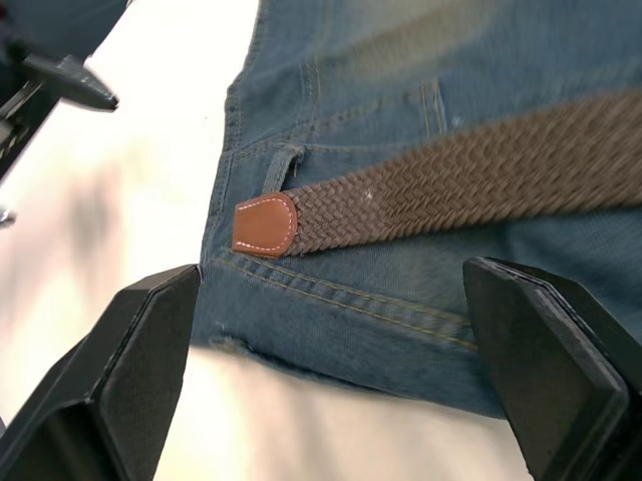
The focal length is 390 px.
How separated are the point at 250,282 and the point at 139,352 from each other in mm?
96

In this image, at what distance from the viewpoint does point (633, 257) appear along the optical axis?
8.6 cm

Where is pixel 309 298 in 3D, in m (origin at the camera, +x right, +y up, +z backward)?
(-0.004, -0.022, -0.142)

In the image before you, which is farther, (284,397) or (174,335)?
(284,397)

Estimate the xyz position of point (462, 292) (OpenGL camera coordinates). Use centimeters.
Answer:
(3.8, -1.5, -10.6)

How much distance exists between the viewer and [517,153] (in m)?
0.10

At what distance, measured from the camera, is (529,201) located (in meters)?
0.10

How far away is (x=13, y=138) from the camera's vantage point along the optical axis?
21.4cm

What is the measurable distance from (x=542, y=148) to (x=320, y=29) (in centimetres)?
19.2

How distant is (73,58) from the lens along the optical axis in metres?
0.22

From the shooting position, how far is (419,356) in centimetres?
11.0

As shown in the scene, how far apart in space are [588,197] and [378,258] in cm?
6.2

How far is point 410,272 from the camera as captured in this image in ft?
0.40

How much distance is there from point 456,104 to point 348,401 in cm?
11.3

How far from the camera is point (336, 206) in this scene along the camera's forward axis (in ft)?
0.47

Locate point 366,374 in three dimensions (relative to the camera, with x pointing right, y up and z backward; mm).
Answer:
(14, -43, -122)

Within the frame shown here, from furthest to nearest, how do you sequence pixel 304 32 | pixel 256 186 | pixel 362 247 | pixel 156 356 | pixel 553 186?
pixel 304 32
pixel 256 186
pixel 362 247
pixel 553 186
pixel 156 356

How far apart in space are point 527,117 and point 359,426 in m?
0.11

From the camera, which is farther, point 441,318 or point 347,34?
point 347,34

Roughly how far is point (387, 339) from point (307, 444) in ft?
0.18

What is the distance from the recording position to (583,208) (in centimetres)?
9.3

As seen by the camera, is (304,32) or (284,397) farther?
(304,32)

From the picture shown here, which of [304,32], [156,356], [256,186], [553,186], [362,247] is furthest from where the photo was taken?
[304,32]
